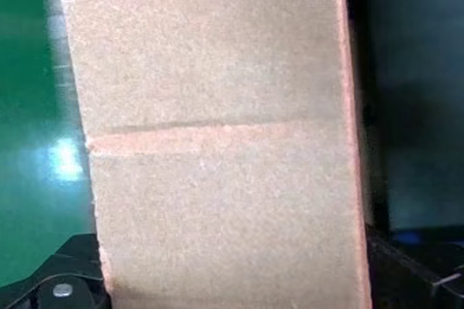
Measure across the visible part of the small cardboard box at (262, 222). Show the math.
True size ≈ 5.4 cm
Edge pixels: (99, 243), (363, 210)
Size in the image = √((363 - 99)² + (243 - 210)²) = 266 px
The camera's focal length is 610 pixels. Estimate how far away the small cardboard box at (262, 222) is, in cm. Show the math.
Depth = focal length · true size / size in the image = 610 · 5.4 / 266 = 12.4 cm
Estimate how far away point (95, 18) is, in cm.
12.1
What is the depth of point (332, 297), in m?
0.118
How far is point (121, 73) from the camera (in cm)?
12.2
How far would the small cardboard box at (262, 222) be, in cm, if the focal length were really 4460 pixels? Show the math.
Depth = focal length · true size / size in the image = 4460 · 5.4 / 266 = 90.5 cm
